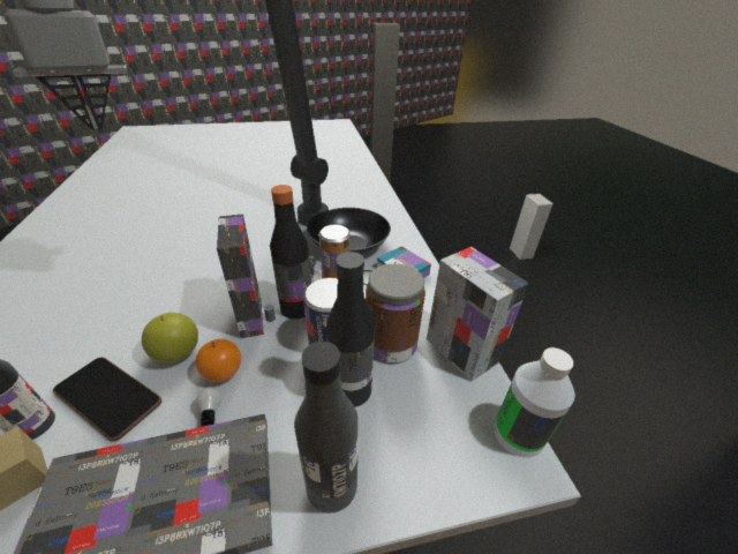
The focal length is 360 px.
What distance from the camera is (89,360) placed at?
22.04 inches

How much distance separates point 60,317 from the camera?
62.9 centimetres

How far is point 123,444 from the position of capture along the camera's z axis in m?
0.435

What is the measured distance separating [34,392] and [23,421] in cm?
3.4

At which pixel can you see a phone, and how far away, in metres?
(107, 397), 0.502 metres

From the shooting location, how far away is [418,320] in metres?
0.530

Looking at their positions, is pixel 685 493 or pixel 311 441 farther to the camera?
pixel 685 493

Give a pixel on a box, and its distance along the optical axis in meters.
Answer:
(240, 274), 0.527 meters

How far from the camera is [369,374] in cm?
48.4

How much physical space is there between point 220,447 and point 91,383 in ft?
0.780

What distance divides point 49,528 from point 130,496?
73 millimetres

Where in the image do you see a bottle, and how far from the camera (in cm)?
(326,432), 31.3 cm

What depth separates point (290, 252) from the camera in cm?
55.6

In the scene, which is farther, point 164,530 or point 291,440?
point 291,440

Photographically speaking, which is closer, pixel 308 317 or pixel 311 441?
pixel 311 441

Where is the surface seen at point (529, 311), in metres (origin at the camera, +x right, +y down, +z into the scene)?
(0.893, 0.189, 2.023)

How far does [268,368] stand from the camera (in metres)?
0.556

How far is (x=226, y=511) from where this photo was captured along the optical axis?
38.3 centimetres

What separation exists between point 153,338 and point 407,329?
0.361 metres

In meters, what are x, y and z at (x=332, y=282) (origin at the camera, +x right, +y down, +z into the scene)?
(-0.055, 0.008, 0.551)
